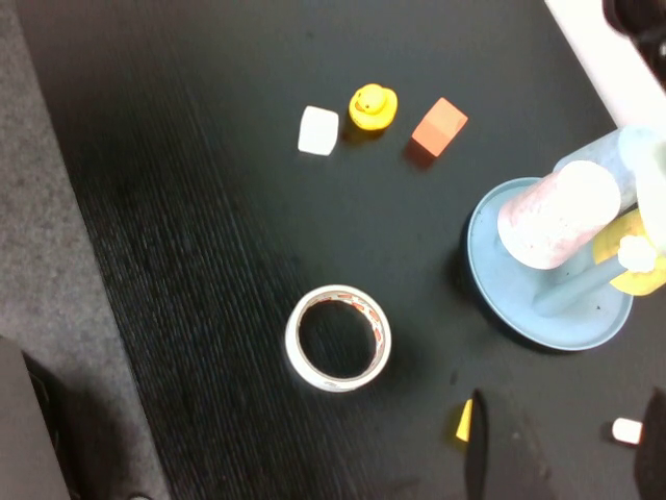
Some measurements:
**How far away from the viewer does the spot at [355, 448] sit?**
53.3 cm

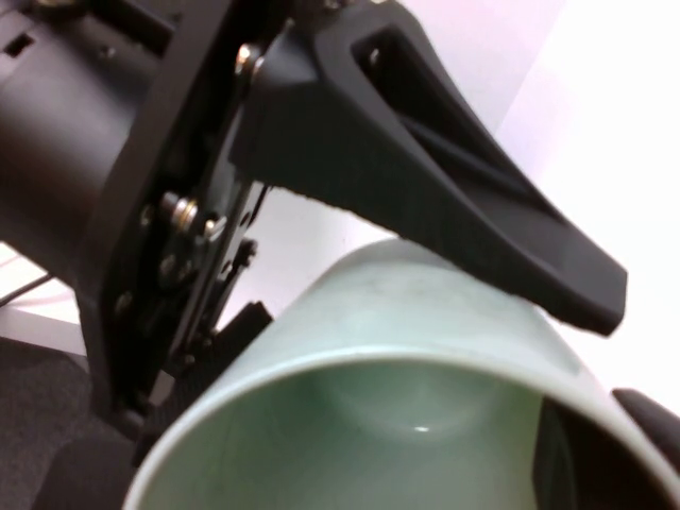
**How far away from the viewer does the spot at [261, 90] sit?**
11.3 cm

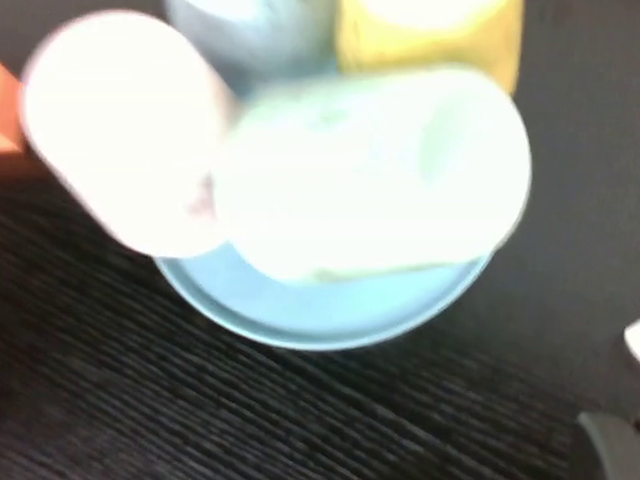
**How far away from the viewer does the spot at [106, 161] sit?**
25.1 cm

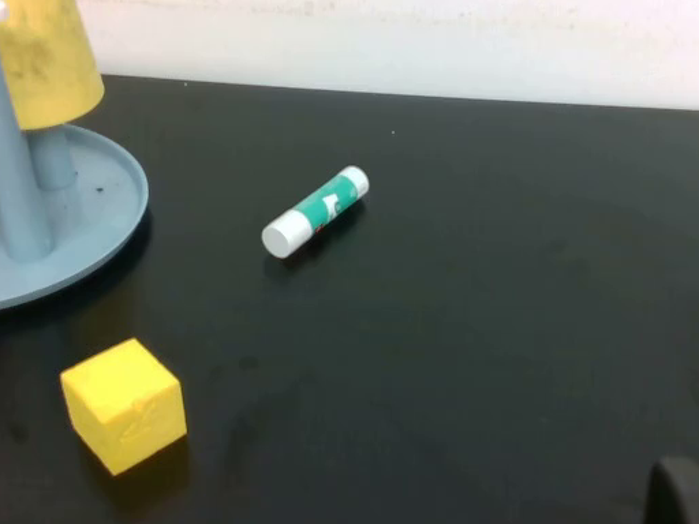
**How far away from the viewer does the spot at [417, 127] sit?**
60.6 cm

